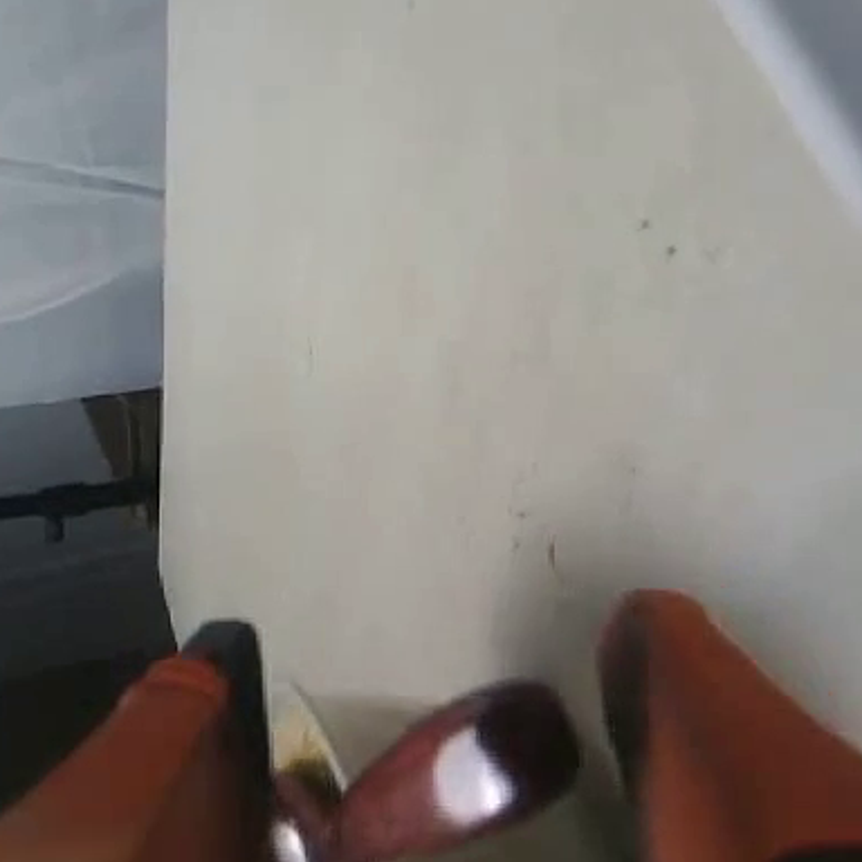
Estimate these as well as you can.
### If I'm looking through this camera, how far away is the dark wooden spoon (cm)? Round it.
Depth: 12 cm.

